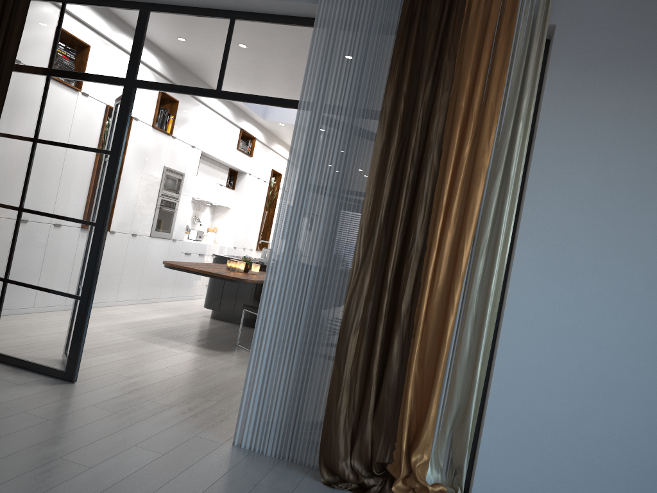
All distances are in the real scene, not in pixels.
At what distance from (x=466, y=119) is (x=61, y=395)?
301 cm

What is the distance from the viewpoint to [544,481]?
3003 mm

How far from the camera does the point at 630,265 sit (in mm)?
2989

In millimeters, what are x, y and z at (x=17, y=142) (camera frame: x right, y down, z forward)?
(-2290, -657, 4181)

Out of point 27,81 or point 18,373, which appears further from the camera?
point 27,81

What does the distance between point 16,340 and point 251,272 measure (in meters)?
3.13

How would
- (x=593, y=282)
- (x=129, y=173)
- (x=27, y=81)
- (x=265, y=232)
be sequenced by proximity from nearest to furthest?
(x=593, y=282), (x=27, y=81), (x=129, y=173), (x=265, y=232)

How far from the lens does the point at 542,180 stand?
312 cm

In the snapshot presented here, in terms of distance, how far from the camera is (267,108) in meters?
10.4

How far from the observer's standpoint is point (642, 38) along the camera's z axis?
306 centimetres

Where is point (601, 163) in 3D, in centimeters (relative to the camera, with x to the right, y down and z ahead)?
(147, -37, 306)

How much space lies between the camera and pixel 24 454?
8.88 feet

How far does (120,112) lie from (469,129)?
94.8 inches

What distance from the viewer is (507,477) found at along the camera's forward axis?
9.99 feet

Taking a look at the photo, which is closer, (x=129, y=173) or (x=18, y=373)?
(x=18, y=373)

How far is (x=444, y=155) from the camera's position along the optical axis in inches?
125

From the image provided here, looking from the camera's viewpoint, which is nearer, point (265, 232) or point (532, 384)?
point (532, 384)

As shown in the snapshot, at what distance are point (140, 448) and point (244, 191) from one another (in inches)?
317

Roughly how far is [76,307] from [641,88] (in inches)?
149

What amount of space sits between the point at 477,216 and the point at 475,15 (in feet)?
3.72

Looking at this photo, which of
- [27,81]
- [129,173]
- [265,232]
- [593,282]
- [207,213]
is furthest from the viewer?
[265,232]

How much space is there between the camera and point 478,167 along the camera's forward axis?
309cm

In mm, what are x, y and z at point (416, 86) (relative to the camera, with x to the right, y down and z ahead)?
(496, -822, 3219)
